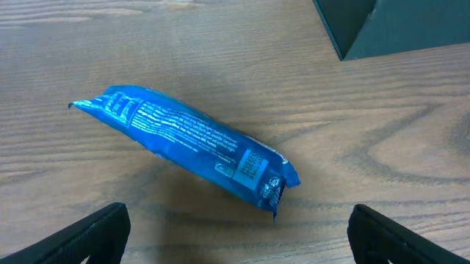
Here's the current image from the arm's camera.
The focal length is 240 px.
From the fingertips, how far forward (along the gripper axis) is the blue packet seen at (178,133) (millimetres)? About 87 mm along the axis.
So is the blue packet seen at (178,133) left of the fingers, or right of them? Left, as far as I can tell.
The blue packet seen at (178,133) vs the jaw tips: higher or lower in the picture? In the picture, the blue packet seen at (178,133) appears higher than the jaw tips.
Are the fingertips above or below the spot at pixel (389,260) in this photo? In the photo, the fingertips are above the spot at pixel (389,260).
